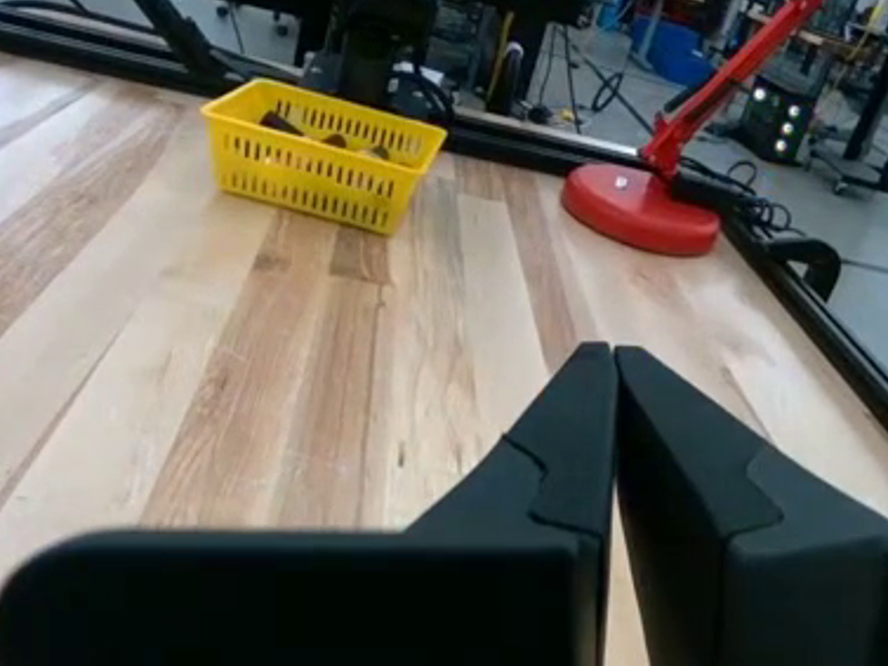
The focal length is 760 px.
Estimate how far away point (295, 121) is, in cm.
61.0
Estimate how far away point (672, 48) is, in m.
4.940
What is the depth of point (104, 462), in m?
0.291
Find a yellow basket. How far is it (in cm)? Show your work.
Position in the image: (286, 170)
Opposite edges: (209, 124), (418, 182)
Size in the image = sqrt((418 - 209)^2 + (182 - 124)^2) = 217 px
True size ≈ 14.5 cm
Distance from the camera = focal length * true size / size in the image = 760 * 14.5 / 217 = 50.8 cm
